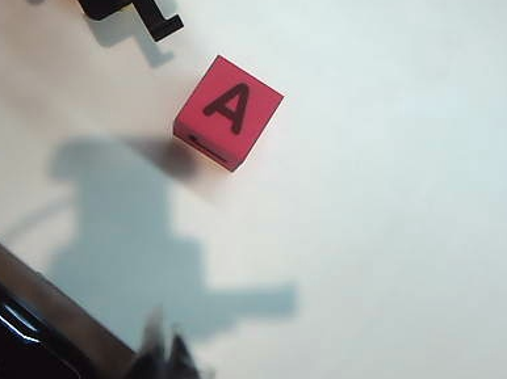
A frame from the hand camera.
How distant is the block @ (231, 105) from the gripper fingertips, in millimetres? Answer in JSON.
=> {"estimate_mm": 282}
